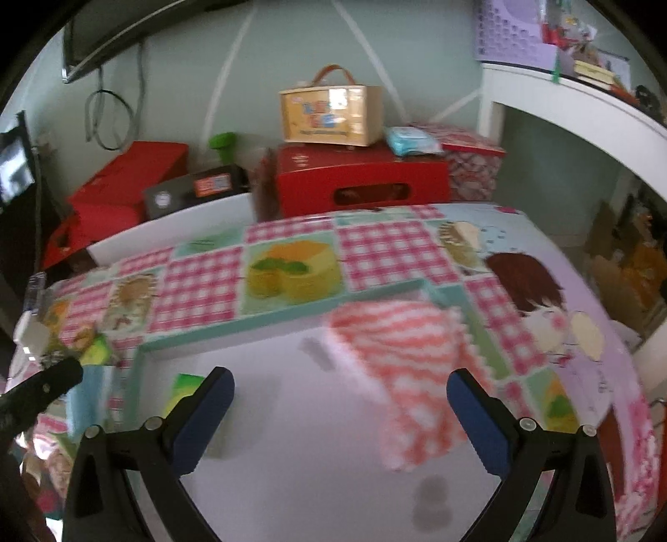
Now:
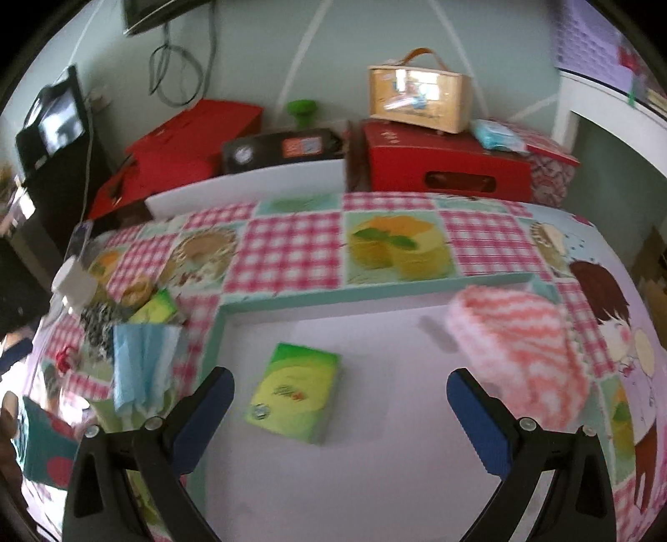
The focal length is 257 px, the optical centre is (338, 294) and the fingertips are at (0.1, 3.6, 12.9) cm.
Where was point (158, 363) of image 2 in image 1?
[99, 398]
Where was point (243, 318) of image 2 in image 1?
[160, 355]
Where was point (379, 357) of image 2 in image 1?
[266, 380]
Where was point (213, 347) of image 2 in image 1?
[134, 383]
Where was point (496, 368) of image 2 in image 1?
[361, 386]
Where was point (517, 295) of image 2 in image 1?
[401, 305]
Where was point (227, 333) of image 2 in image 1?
[147, 369]
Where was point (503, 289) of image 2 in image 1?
[385, 301]
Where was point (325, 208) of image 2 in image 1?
[230, 244]
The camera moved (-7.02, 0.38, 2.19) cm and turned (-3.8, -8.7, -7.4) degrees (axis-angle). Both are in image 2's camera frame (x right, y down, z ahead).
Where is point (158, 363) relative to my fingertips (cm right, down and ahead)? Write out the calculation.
In image 1: (99, 398)
Lens distortion: too large to triangulate
Depth by eye ~ 17.1 cm
Right of the camera ~ -15.0 cm
Down from the camera ~ 5.8 cm
Offset = (right, down, depth) - fingertips = (-15.0, 5.8, 17.1) - (0.1, 3.6, 12.9) = (-15.1, 2.2, 4.2) cm
Would closing now pinch that exact spot? no
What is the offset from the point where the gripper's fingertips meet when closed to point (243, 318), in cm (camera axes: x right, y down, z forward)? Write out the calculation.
In image 1: (160, 355)
Lens distortion: too large to triangulate
Depth by eye ~ 21.2 cm
Right of the camera ~ -8.2 cm
Down from the camera ~ 2.1 cm
Offset = (right, down, depth) - fingertips = (-8.2, 2.1, 21.2) - (0.1, 3.6, 12.9) = (-8.3, -1.5, 8.3) cm
Would closing now pinch that exact spot? no
